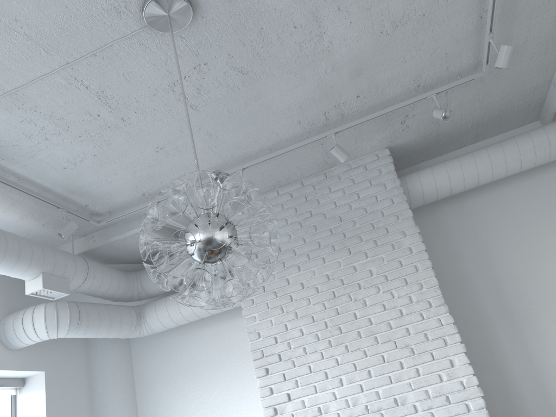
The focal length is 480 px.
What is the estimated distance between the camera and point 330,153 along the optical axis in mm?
4178

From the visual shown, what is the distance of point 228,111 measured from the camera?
330cm

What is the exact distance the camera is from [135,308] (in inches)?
185

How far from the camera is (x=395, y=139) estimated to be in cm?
421

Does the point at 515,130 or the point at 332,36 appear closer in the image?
the point at 332,36

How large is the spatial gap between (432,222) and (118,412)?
11.7 feet

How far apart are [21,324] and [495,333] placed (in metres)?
3.95

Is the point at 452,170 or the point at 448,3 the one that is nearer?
the point at 448,3

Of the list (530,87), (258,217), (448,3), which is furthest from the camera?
(530,87)

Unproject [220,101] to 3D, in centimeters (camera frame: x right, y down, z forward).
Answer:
(-38, -71, 319)

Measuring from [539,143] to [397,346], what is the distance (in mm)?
2047

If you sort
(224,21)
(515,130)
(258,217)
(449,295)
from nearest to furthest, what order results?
(258,217), (224,21), (449,295), (515,130)

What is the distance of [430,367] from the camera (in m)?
3.60

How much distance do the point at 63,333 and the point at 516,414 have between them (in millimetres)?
3753

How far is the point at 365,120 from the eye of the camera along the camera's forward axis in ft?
12.0

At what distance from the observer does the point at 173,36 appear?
2.36m

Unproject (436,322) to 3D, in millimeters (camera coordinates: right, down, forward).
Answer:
(1213, 872, 3691)

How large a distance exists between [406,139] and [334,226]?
1.00m

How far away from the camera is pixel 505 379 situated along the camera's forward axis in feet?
12.9

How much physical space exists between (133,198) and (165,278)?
245 centimetres

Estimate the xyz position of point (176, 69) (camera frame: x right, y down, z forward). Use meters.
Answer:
(-0.60, -0.82, 2.83)

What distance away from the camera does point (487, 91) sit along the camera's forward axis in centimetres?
386

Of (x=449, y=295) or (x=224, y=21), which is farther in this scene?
(x=449, y=295)
